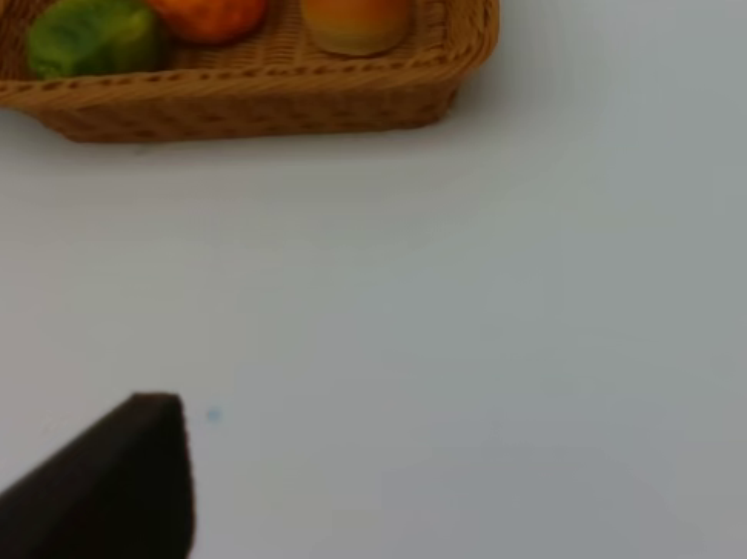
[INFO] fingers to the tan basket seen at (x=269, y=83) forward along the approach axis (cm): 37.5
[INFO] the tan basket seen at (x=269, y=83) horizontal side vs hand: left
